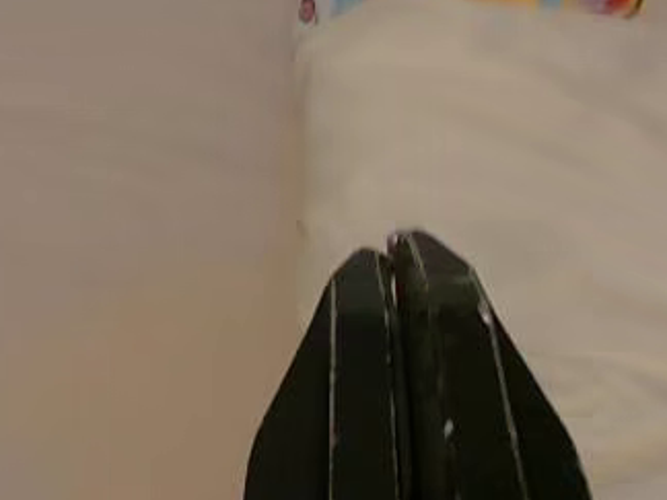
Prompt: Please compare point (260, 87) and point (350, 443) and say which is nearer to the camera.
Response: point (350, 443)

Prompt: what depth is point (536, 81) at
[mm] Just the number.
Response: 285

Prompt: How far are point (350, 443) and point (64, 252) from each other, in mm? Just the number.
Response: 317

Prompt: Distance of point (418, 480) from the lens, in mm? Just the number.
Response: 74

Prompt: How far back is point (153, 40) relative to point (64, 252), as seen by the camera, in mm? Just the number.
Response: 113

